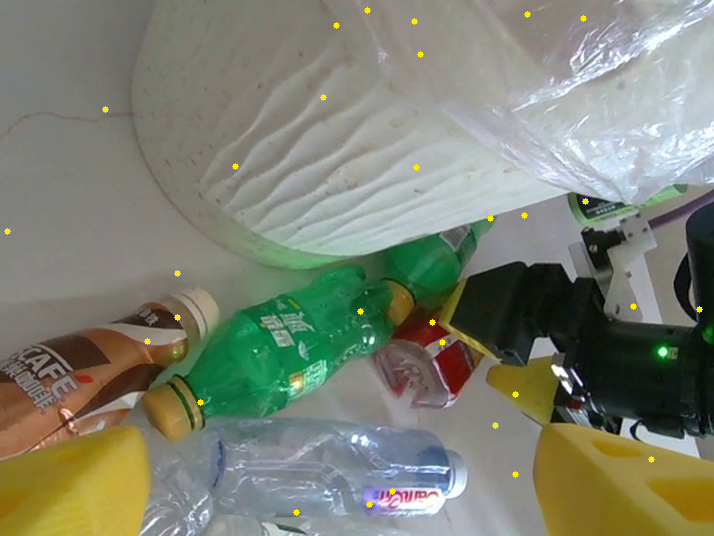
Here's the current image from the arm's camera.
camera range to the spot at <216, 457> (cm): 26.8
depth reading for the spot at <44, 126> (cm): 29.3
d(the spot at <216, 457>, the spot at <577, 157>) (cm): 21.8
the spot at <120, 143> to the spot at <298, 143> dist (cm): 15.8
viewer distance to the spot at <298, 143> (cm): 22.3
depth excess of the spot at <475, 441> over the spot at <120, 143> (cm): 12.3
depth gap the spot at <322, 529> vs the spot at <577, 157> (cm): 13.0
